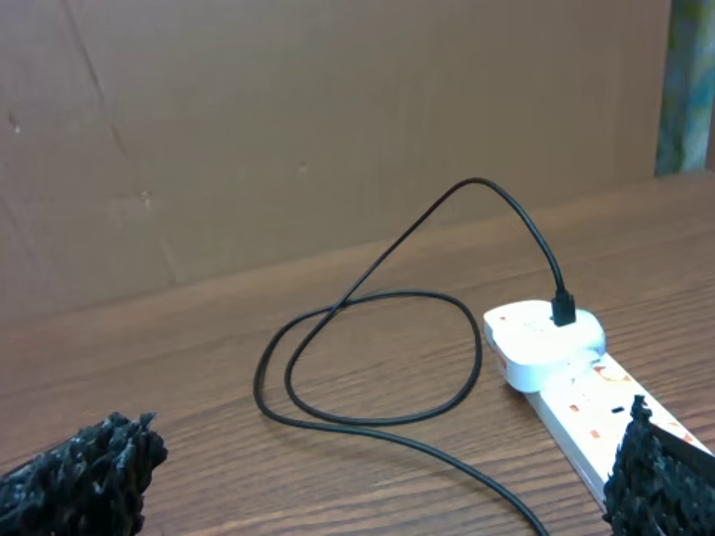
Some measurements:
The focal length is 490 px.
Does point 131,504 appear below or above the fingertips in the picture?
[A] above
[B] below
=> [B] below
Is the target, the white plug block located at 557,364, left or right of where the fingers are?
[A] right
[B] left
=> [A] right
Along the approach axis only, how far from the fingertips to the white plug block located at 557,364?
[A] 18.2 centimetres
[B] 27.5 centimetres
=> [A] 18.2 centimetres
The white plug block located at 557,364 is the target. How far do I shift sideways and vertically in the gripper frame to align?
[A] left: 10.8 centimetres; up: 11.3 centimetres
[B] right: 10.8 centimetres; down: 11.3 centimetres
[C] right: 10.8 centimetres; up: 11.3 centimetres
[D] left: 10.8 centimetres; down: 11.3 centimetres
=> [B] right: 10.8 centimetres; down: 11.3 centimetres
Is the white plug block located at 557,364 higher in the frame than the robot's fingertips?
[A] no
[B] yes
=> [B] yes
